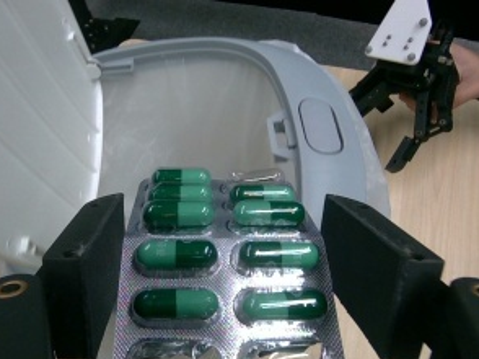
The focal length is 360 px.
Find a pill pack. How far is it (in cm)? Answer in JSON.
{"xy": [227, 323], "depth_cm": 7.9}
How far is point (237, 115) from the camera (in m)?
0.275
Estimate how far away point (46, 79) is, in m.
0.198
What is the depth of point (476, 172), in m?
0.446
